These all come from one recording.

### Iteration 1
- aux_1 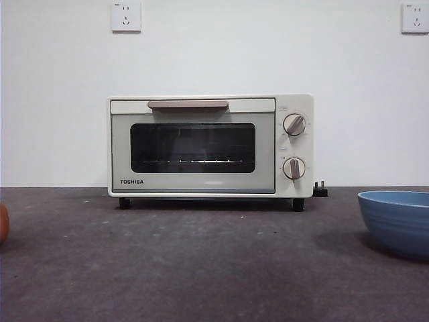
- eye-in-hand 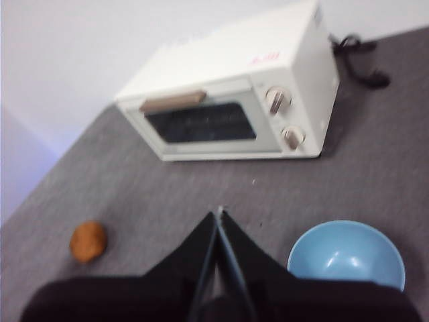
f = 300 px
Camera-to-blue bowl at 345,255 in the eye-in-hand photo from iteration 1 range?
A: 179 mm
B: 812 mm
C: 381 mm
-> C
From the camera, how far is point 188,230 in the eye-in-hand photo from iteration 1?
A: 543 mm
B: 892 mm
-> A

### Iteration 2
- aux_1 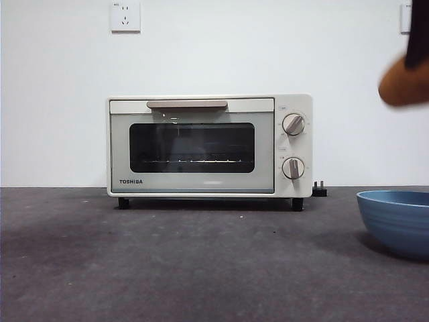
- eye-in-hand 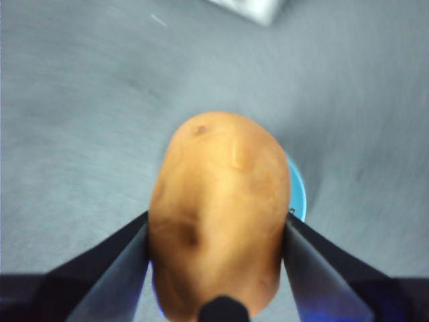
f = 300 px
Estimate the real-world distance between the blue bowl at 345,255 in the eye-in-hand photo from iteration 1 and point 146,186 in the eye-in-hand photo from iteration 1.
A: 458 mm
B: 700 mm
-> A
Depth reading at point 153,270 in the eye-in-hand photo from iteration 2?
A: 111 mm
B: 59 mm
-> A
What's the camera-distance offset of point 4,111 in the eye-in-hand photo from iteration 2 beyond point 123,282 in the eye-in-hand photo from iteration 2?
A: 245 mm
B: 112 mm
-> A
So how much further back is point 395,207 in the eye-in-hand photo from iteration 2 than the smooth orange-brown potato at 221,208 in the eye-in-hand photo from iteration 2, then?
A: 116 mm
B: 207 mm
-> B
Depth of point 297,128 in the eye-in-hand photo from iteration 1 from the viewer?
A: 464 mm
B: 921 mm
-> A
